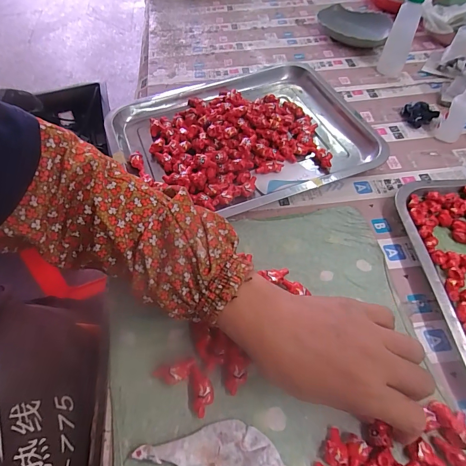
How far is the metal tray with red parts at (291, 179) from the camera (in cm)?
49.6
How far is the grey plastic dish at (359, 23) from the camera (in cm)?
67.4
